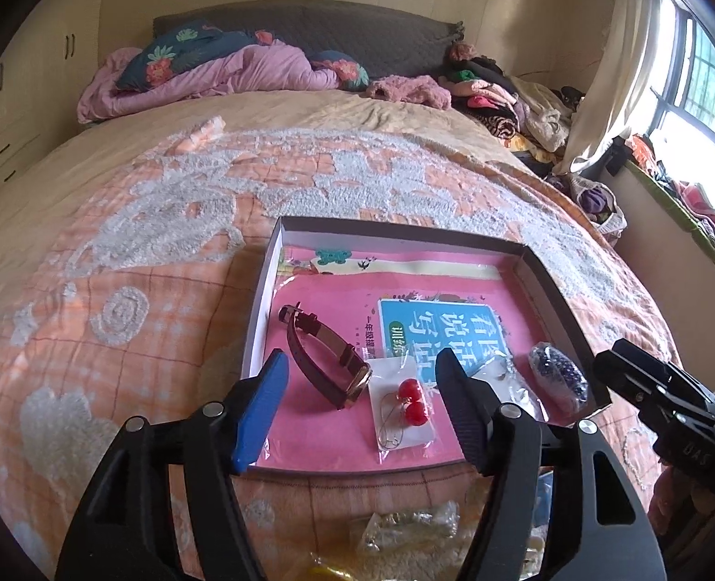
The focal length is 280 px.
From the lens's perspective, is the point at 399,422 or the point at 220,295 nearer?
the point at 399,422

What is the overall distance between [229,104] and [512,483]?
3.778 ft

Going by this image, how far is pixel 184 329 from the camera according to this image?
203mm

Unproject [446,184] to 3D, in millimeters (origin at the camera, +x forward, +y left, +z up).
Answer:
(482, -165, 196)

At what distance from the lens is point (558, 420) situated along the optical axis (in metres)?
0.189

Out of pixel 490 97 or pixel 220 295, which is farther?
pixel 490 97

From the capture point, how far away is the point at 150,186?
345 millimetres

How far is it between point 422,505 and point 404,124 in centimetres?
92.6

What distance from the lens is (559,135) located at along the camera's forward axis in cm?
112.9

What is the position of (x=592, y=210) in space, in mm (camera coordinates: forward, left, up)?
(1051, -1211, 406)

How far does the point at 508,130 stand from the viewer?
1211mm

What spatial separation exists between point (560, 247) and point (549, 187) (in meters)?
0.265

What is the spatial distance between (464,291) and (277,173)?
32.4 centimetres

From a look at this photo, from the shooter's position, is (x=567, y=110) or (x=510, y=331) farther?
(x=567, y=110)

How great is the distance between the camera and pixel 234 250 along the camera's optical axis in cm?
27.0

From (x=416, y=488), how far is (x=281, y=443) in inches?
3.74

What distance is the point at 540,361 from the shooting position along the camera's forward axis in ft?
0.679

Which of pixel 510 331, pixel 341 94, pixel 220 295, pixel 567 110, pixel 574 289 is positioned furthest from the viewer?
pixel 567 110

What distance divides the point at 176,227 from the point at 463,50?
196.7 centimetres

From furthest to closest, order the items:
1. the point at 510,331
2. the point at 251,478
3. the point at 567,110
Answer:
the point at 567,110 > the point at 510,331 > the point at 251,478

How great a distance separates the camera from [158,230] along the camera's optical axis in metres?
0.279

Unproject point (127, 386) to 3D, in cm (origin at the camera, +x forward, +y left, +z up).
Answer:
(15.8, 18.0, -7.6)

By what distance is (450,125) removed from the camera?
0.926 metres
